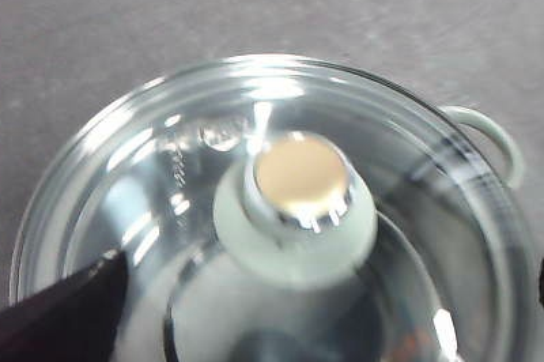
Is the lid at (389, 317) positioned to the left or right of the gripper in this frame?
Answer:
right
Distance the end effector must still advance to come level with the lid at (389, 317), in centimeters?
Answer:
20.2 centimeters
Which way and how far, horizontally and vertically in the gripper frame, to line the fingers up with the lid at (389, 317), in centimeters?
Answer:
right: 3.2 centimeters and down: 15.9 centimeters
